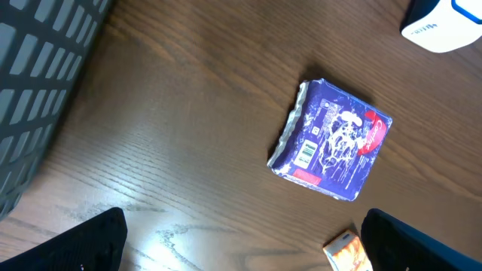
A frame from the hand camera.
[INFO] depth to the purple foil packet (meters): 0.30
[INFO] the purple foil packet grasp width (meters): 0.12
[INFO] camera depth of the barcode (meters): 0.30
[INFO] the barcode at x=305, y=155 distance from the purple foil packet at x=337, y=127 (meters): 0.05
